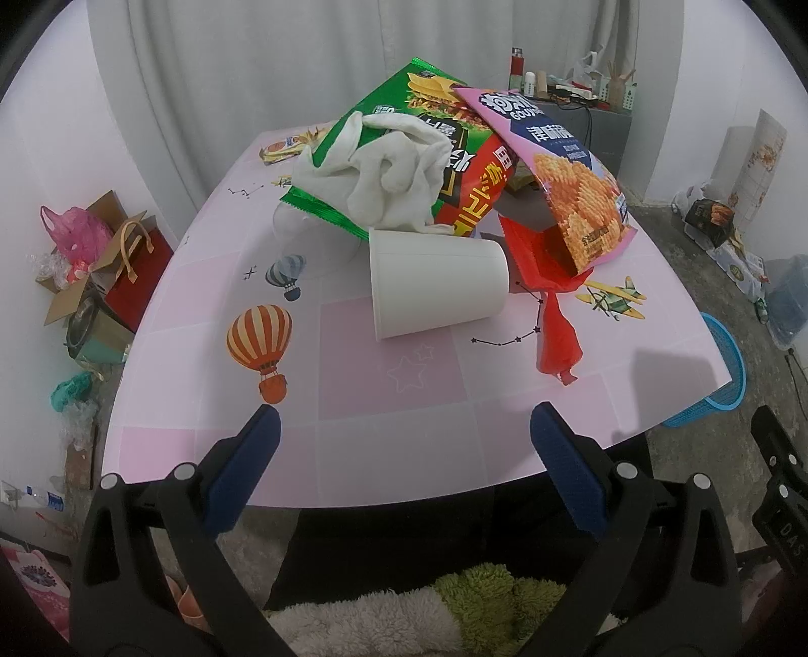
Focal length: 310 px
Operator: To slide the crumpled red wrapper to the horizontal centre of the photo, which way should it move, right or left?
Robot: left
Operator: Which half of the photo should I crop off to keep the crumpled red wrapper, right or left?
Robot: left
